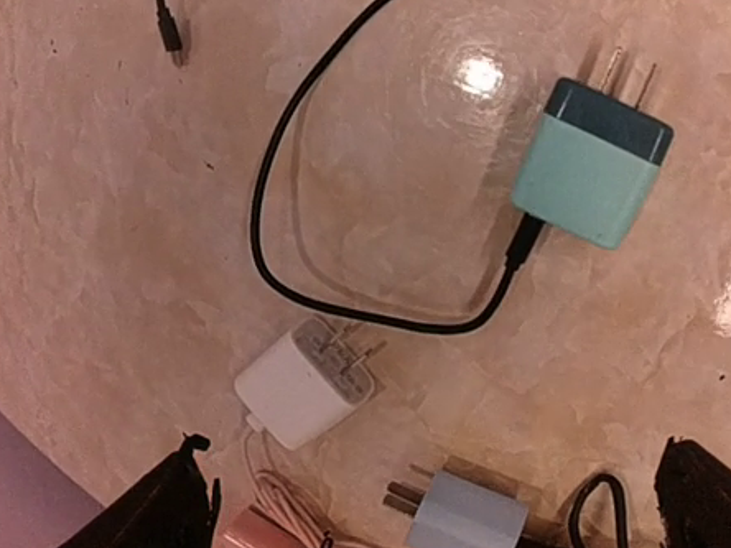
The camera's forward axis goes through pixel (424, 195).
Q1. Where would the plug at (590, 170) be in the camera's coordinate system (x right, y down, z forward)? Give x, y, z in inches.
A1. (2.0, -0.3, 6.9)

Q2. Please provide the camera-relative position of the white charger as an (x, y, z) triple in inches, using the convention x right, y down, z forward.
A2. (-1.8, 2.9, 8.5)

